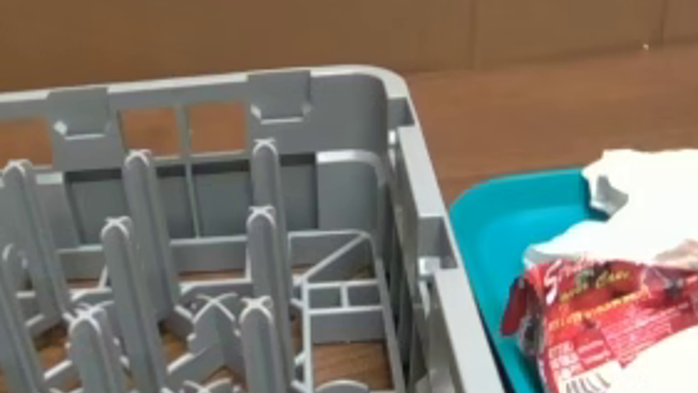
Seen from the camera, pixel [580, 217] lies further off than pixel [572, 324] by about 11.6 cm.
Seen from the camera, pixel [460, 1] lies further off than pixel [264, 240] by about 32.1 cm.
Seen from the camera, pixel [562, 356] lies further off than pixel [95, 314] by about 7.2 cm.
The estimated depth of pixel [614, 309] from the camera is 32.1 cm.
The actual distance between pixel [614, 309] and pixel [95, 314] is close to 19.6 cm.
